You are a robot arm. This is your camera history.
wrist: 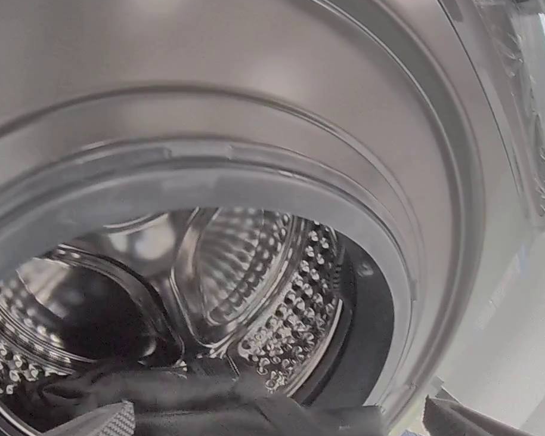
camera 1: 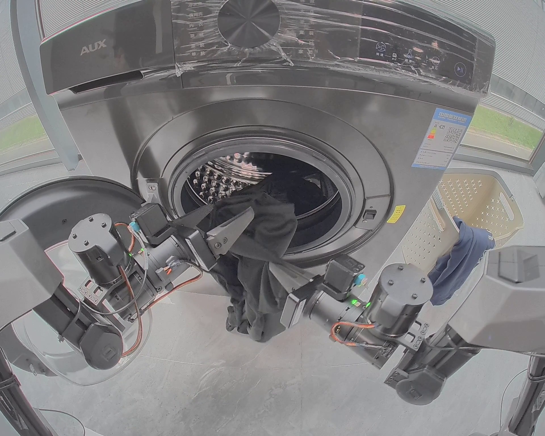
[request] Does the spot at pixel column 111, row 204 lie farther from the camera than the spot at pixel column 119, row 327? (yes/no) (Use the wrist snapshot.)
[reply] No.
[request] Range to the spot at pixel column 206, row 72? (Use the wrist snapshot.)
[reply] Around 10 cm.
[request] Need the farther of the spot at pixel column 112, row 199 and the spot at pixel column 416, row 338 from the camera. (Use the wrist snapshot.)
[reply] The spot at pixel column 416, row 338.
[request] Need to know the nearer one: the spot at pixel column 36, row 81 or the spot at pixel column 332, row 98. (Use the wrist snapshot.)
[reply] The spot at pixel column 36, row 81.
